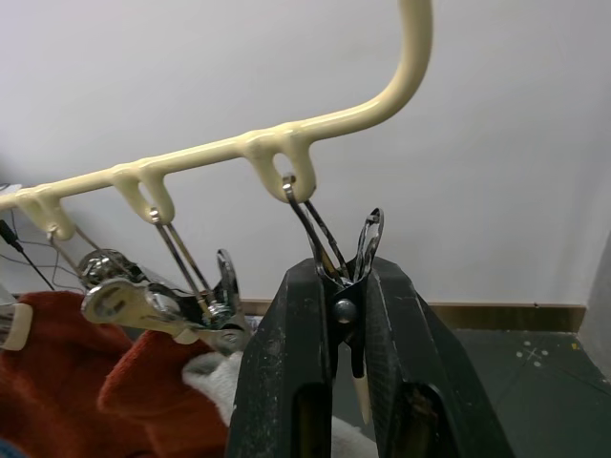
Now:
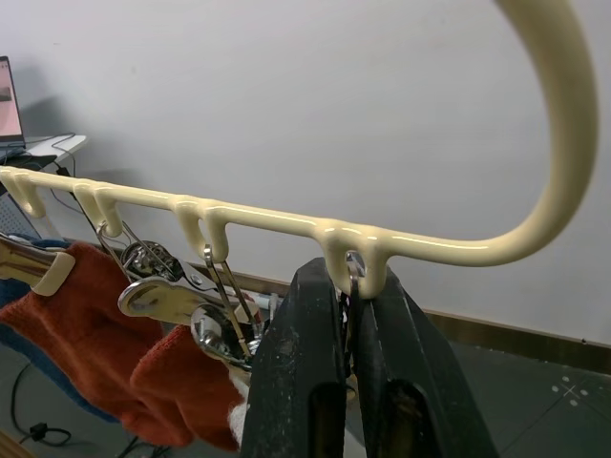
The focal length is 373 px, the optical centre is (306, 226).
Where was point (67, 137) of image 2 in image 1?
[2, 188]
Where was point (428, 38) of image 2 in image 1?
[347, 46]
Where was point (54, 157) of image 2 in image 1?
out of view
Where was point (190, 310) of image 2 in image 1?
moved
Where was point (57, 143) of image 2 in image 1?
out of view
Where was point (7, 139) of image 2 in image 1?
out of view
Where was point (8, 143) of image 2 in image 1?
out of view
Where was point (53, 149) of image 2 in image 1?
out of view
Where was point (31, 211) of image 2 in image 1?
out of view
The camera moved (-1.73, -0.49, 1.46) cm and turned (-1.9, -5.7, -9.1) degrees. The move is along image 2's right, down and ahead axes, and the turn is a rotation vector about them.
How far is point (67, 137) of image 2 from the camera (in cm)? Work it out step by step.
Match in image 1: (2, 188)
Lens distortion: too large to triangulate
Depth by eye ≈ 97.3 cm
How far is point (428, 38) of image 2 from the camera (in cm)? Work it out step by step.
Match in image 1: (347, 46)
Lens distortion: small
Corrected for the turn = (347, 46) rotated by (1.9, 5.7, 9.1) degrees = (416, 39)
Disparity in x = 416 - 428 = -12 px
Pixels from centre = 416 - 306 = 110 px
Depth = (focal length × move right - pixels from centre × move ahead) / disparity = (373 × (-1.73) - 110 × 1.46) / (-12) = (-645.29 - 160.6) / (-12) = -805.89 / (-12) = 67.2 cm
